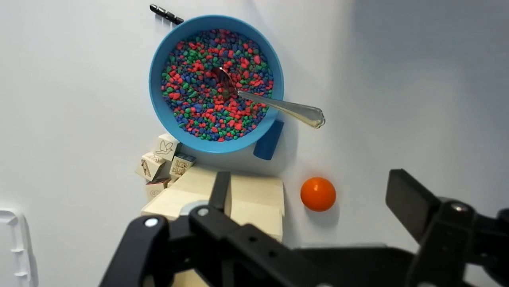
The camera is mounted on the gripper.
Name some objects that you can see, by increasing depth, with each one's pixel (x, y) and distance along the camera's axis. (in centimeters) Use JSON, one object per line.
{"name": "metal spoon", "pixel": [313, 116], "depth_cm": 32.9}
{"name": "blue bowl", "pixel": [189, 27], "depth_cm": 38.3}
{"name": "colorful gravel", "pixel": [188, 86], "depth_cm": 40.8}
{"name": "orange ball", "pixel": [317, 194], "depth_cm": 42.7}
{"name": "wooden stamp block", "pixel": [166, 146], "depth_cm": 45.0}
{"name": "wooden stamp block", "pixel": [181, 162], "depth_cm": 45.3}
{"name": "wooden stamp block", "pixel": [150, 165], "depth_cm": 45.5}
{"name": "wooden stamp block", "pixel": [153, 188], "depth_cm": 46.1}
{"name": "white plastic tray", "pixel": [15, 271], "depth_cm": 53.3}

